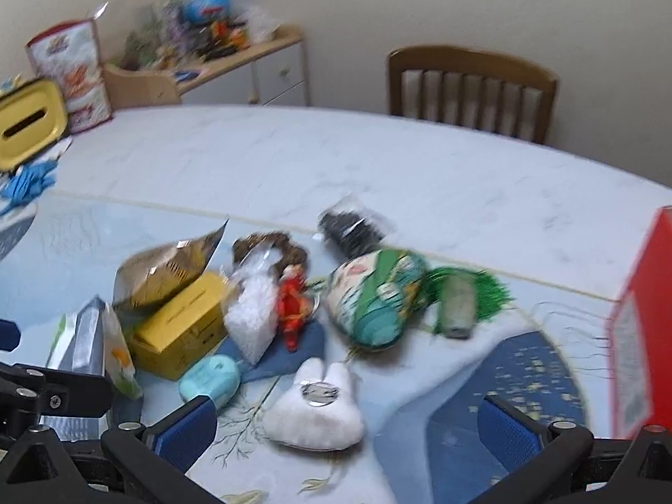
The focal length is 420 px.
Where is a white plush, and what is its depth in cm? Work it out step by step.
Position in the image: (316, 413)
Opposite edges: (278, 398), (361, 413)
Apparent size = √((361 - 278)² + (413 - 398)²) = 84 px
Real size ≈ 4.4 cm
Distance from the camera = focal length × real size / apparent size = 420 × 4.4 / 84 = 22.0 cm
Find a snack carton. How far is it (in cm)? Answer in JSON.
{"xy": [68, 72], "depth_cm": 56.8}
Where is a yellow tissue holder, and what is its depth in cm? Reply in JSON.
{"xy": [15, 120], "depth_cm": 50.7}
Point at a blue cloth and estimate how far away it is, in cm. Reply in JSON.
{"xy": [26, 182], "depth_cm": 45.3}
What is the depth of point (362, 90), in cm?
117.2
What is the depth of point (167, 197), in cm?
42.6
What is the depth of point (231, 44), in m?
0.913
